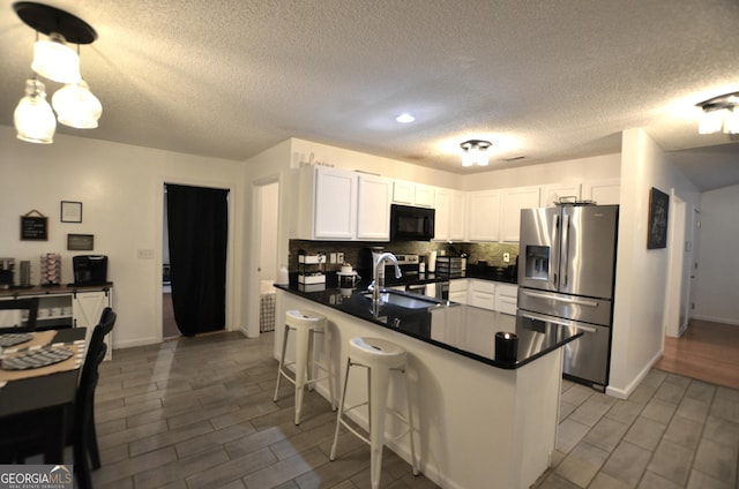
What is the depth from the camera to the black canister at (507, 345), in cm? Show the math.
Edge pixels: (506, 331), (506, 363)
True size across the view ≈ 15.3 cm
Size in pixels = 363 - 331 = 32 px
Focal length ≈ 330 px
Depth = focal length × true size / size in pixels = 330 × 15.3 / 32 = 157.8 cm
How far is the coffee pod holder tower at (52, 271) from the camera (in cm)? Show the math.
Edge pixels: (51, 252), (51, 286)
True size across the view ≈ 35.8 cm
Size in pixels = 286 - 252 = 34 px
Depth = focal length × true size / size in pixels = 330 × 35.8 / 34 = 347.5 cm
